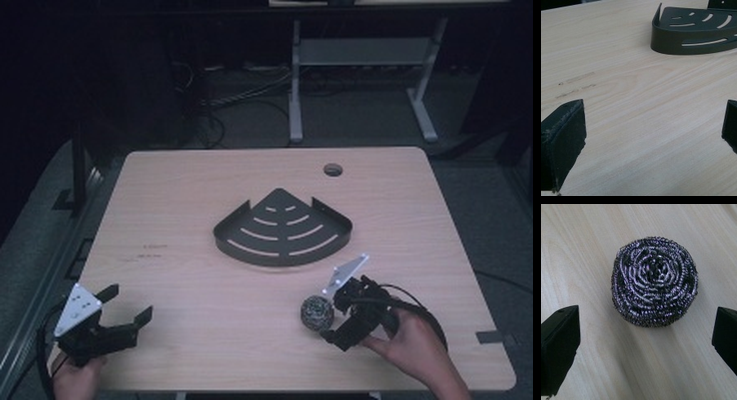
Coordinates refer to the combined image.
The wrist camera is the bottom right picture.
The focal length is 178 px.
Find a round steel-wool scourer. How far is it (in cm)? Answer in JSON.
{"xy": [654, 280], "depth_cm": 10.7}
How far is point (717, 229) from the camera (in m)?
0.15
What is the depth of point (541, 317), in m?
0.14
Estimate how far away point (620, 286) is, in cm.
10.9
